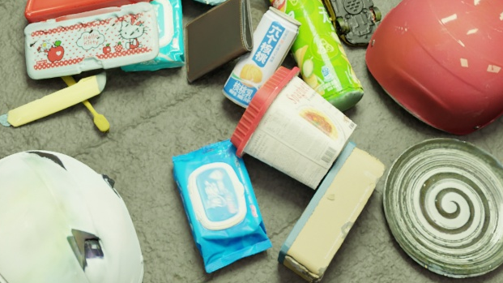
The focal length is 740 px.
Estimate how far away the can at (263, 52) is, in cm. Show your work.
Edges: (286, 14), (236, 104)
True size ≈ 13.9 cm
Apparent size = √((286 − 236)² + (104 − 14)²) = 103 px
Distance from the camera = focal length × true size / apparent size = 740 × 13.9 / 103 = 99.9 cm
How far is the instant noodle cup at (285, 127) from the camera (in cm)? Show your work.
Edges: (298, 68), (237, 155)
True size ≈ 13.5 cm
Apparent size = √((298 − 237)² + (155 − 68)²) = 106 px
Distance from the camera = focal length × true size / apparent size = 740 × 13.5 / 106 = 94.2 cm
